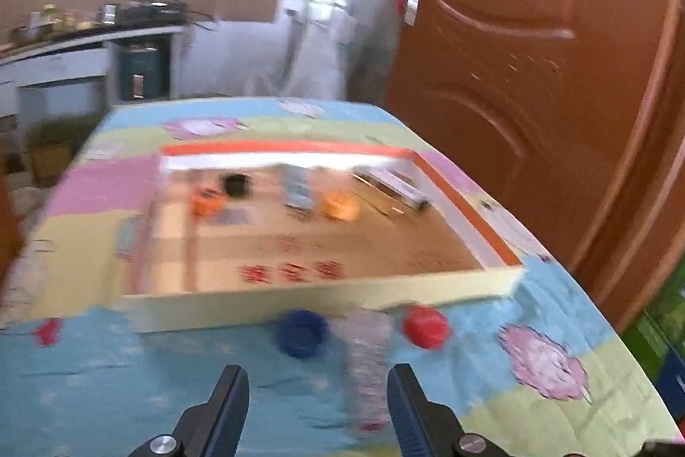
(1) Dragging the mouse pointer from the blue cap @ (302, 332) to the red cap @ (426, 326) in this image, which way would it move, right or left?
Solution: Right.
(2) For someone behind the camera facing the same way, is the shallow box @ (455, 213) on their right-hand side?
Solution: Yes.
